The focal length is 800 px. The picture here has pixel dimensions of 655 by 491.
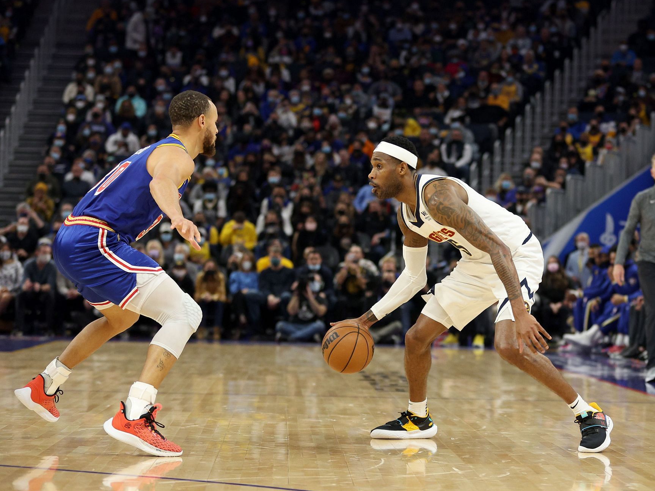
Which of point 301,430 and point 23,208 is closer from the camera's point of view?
point 301,430

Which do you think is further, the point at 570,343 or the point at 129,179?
the point at 570,343

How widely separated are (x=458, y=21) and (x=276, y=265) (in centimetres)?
1064

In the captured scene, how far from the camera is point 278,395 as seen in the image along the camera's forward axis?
627cm

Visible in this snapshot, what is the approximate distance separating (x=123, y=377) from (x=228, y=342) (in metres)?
4.35

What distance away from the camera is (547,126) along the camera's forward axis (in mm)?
16314

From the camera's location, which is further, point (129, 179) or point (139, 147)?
point (139, 147)

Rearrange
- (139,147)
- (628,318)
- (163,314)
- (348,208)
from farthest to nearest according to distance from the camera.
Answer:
(139,147), (348,208), (628,318), (163,314)

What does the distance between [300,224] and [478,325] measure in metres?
3.29

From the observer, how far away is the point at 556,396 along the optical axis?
21.1 ft

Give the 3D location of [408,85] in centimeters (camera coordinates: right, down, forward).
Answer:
(184, -365, 1815)

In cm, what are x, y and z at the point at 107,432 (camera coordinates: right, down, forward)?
(-114, 97, 415)

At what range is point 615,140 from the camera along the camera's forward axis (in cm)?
1528

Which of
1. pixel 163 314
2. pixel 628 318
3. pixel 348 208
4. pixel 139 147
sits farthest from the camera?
pixel 139 147

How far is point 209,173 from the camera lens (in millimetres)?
14475

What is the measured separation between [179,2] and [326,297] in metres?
12.3

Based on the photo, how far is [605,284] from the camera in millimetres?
11201

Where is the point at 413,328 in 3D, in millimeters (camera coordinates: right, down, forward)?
(516, 498, 4791)

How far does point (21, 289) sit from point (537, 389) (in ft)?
26.9

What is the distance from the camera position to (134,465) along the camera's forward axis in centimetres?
384

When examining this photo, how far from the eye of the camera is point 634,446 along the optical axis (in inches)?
177

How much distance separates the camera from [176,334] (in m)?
4.12

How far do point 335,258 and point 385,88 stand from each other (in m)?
6.28
